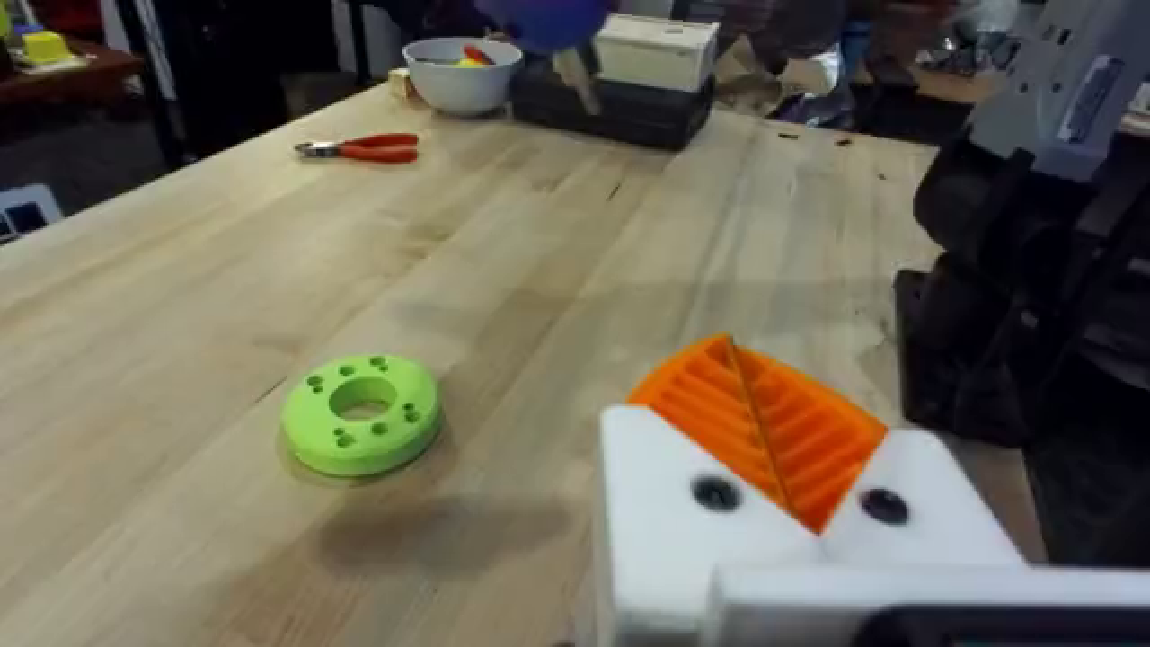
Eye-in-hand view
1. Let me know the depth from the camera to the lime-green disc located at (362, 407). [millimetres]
Around 398 millimetres.
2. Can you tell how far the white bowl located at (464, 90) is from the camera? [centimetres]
Depth: 81.0 centimetres.
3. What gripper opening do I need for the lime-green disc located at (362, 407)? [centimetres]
That'd be about 8.7 centimetres.
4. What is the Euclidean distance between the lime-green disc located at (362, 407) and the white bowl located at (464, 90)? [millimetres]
Roughly 536 millimetres.
